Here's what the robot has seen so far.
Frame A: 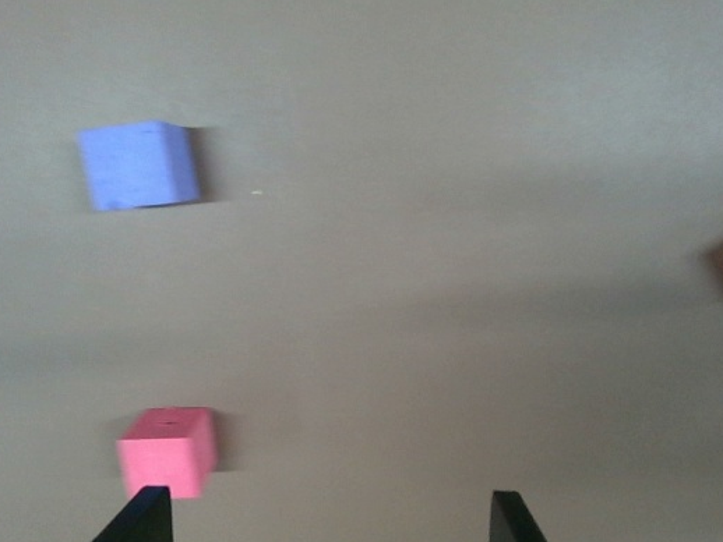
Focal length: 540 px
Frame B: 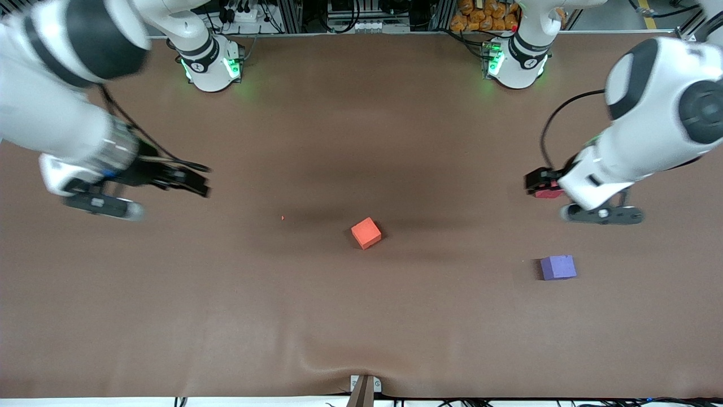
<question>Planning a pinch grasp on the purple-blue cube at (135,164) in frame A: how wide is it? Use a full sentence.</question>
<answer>The purple-blue cube at (135,164) in frame A is roughly 0.060 m across.</answer>
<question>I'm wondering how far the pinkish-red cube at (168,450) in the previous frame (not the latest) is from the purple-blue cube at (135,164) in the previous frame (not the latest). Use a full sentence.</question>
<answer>Going straight from the purple-blue cube at (135,164) in the previous frame (not the latest) to the pinkish-red cube at (168,450) in the previous frame (not the latest) covers 0.235 m.</answer>
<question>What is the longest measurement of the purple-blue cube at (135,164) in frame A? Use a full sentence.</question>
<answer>At full length, the purple-blue cube at (135,164) in frame A measures close to 0.084 m.</answer>
